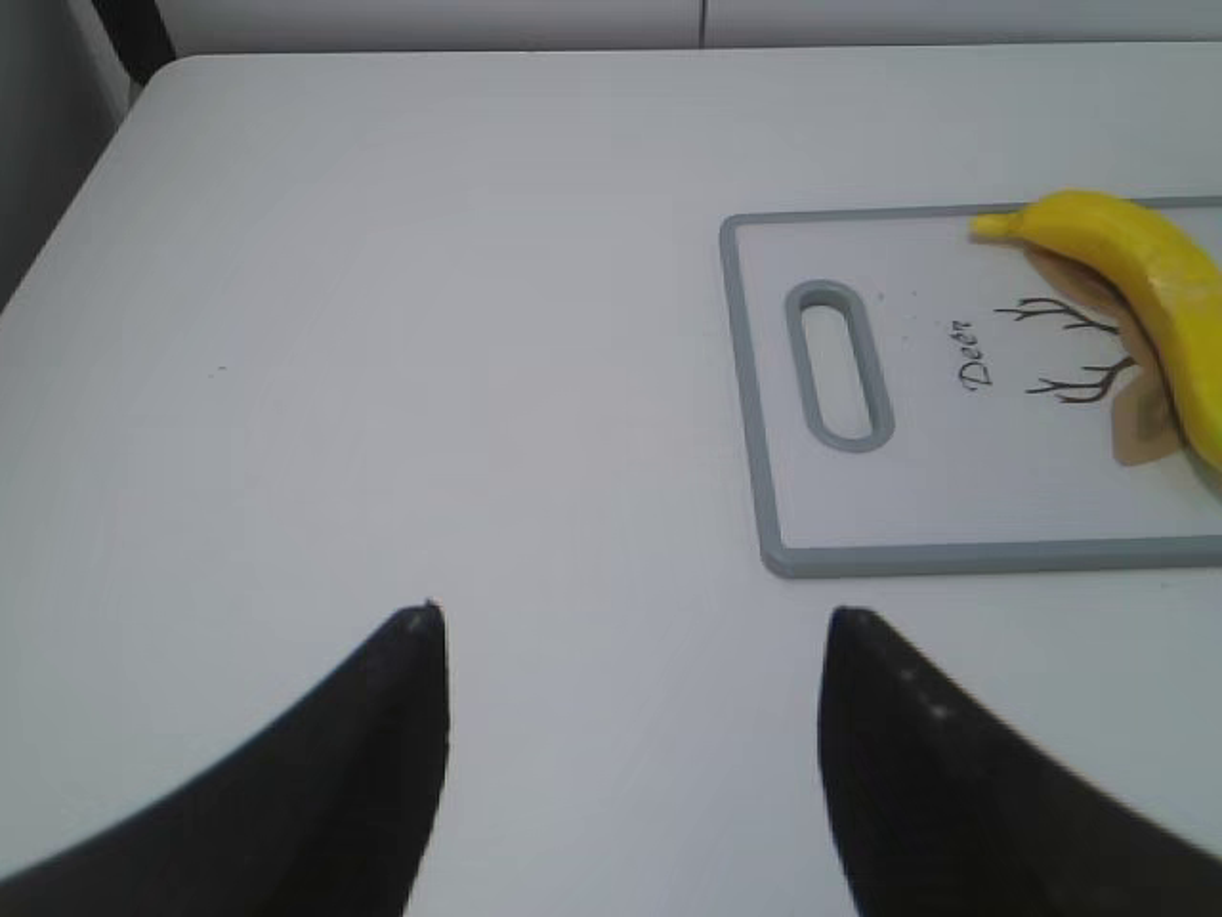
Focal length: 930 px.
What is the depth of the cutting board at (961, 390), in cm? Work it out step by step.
True size ~ 19.5 cm
Edge pixels: (741, 400), (1162, 381)
Size in the image = sqrt((1162 - 741)**2 + (400 - 381)**2) = 421 px
Depth = focal length * true size / size in the image = 930 * 19.5 / 421 = 43.1 cm
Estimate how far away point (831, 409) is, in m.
0.441
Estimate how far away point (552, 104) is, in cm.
61.8
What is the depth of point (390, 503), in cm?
41.8
